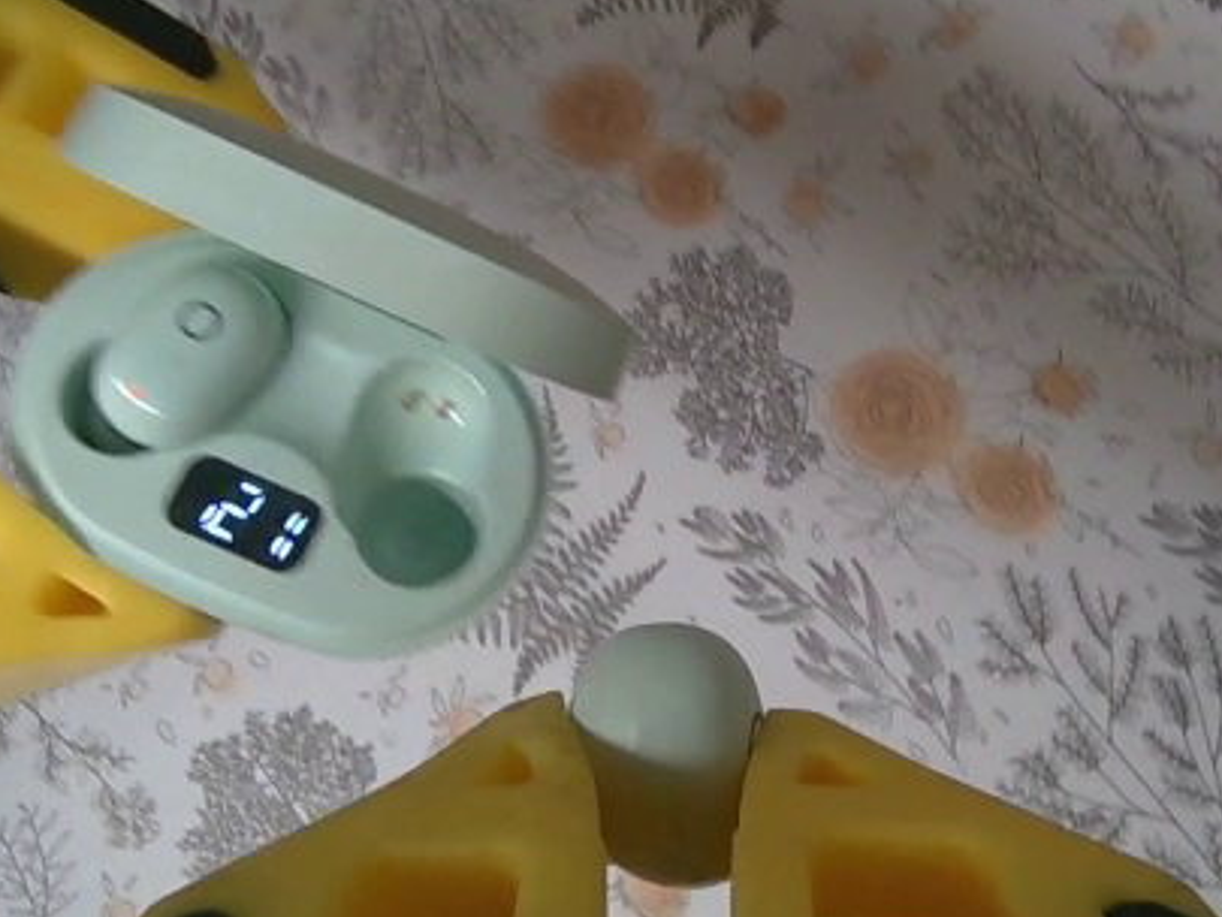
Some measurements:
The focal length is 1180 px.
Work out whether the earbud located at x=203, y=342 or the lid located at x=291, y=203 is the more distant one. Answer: the earbud
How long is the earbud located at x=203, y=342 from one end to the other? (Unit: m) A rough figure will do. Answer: 0.02 metres
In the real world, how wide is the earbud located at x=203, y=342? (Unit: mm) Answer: 15 millimetres
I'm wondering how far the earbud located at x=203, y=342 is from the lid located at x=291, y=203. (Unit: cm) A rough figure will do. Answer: 3 centimetres
